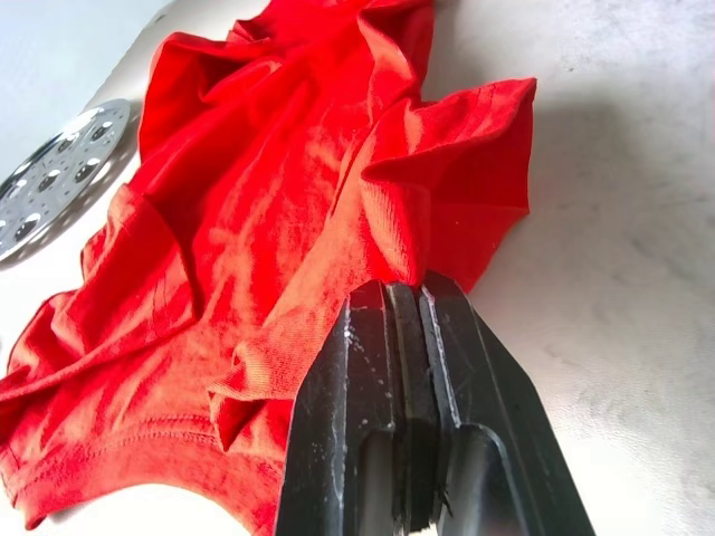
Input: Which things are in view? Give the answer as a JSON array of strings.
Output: ["red T-shirt", "black gripper jaws", "round metal disc with holes", "pale surface"]
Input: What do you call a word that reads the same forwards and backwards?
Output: A palindrome
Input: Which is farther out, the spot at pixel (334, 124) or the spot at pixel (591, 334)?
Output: The spot at pixel (334, 124).
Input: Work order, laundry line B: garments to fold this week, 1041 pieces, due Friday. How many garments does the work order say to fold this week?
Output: The work order says to fold 1041 pieces.
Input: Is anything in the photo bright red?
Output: Yes, something is.
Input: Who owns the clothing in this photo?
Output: I can't tell from the photo who owns it.
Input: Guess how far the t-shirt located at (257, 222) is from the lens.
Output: Approx. 21.3cm.
